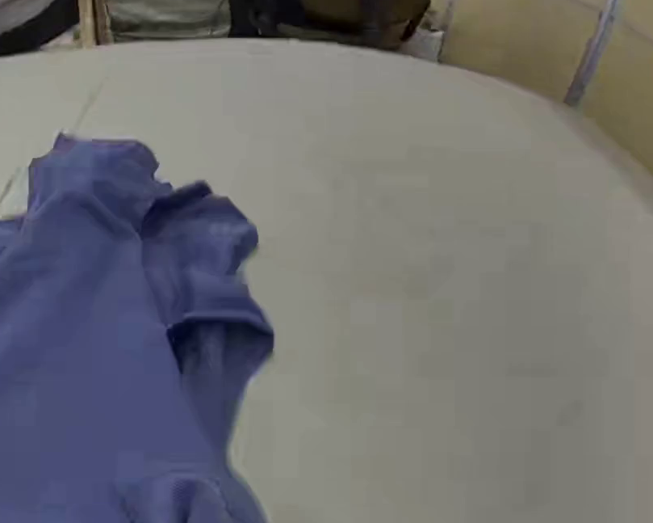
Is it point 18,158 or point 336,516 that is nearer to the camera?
point 336,516

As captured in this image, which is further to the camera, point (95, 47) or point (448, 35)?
point (448, 35)

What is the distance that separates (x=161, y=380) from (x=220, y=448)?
0.156 ft

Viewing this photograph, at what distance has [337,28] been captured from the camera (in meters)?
1.33

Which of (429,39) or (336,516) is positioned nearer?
(336,516)

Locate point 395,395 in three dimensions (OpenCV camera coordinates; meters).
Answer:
(0.043, 0.078, 0.268)

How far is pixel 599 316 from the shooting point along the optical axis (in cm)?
38.2

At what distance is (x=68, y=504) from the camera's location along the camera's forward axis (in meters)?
0.16

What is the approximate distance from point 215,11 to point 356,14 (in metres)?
0.66

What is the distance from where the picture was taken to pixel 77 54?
695mm

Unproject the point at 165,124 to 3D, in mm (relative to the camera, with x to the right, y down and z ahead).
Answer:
(-169, -159, 484)

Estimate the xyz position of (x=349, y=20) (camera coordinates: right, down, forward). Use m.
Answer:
(0.108, -0.718, 1.290)

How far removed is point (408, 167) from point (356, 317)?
239mm

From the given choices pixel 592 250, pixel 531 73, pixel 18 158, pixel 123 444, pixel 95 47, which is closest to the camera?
pixel 123 444

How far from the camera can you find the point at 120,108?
1.679ft

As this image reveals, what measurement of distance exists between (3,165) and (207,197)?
239 millimetres

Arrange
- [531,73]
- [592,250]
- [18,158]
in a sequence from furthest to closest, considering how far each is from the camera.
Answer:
[531,73], [592,250], [18,158]

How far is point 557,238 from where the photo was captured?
46.2 cm

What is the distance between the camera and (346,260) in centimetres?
35.4

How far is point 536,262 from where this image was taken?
0.42 meters

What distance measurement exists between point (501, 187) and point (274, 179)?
26.5 cm

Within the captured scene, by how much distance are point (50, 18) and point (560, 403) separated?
3.956ft

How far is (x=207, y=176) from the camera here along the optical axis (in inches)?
16.19
